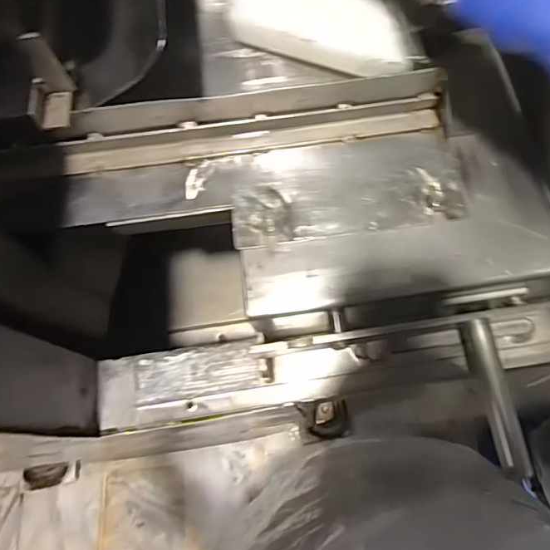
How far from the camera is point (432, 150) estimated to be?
1.557ft

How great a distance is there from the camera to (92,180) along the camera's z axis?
0.511 meters

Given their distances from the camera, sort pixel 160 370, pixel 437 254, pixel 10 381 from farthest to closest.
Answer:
pixel 160 370 → pixel 437 254 → pixel 10 381

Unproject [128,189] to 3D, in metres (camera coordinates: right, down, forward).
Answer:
(-0.143, -0.089, 0.498)

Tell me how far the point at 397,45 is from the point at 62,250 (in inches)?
16.69

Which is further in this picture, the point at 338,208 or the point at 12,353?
the point at 338,208

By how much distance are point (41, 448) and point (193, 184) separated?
108.5 cm

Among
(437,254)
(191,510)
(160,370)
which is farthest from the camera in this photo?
(191,510)

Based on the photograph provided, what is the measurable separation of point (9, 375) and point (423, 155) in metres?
0.403

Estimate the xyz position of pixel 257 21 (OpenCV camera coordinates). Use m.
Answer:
(-0.018, -0.272, 0.494)

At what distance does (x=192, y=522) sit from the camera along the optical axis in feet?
4.280

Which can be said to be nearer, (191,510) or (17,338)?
(17,338)

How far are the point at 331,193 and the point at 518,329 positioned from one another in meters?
0.251

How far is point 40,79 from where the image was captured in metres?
0.437

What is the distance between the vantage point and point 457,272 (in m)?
0.443

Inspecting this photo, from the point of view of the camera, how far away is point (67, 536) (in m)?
1.309

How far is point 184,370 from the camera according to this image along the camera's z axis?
554 millimetres

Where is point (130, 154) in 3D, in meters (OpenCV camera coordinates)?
(-0.144, -0.125, 0.502)

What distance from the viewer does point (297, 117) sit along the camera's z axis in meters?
0.483

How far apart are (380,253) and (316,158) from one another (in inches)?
4.94

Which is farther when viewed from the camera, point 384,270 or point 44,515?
point 44,515

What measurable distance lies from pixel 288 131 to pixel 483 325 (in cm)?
27.2

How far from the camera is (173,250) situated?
888 mm
